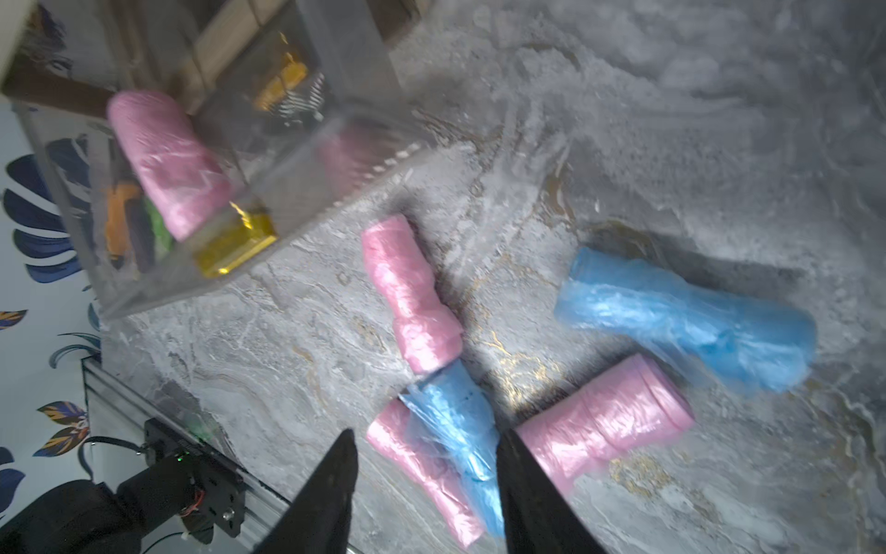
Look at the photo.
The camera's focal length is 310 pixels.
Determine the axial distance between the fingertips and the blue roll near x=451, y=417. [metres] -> roughly 0.079 metres
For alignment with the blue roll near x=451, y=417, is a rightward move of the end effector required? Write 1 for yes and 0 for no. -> 1
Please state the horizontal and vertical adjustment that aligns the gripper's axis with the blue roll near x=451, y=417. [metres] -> right 0.013 metres; down 0.081 metres
